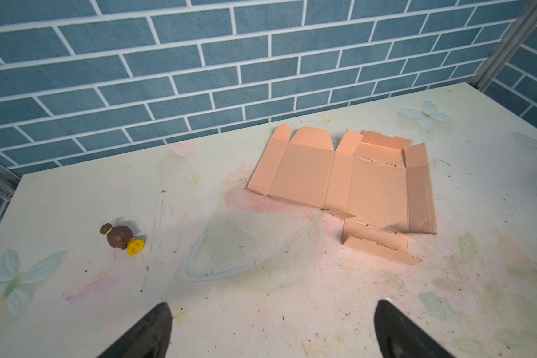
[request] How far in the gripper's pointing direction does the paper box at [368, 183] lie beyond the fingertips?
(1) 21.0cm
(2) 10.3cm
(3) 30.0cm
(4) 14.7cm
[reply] 3
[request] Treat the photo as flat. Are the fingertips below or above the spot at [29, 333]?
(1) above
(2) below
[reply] 1
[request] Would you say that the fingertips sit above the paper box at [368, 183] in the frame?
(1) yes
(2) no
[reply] 2
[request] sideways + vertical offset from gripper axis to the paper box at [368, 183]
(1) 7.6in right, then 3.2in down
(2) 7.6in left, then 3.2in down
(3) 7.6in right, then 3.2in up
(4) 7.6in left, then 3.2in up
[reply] 1
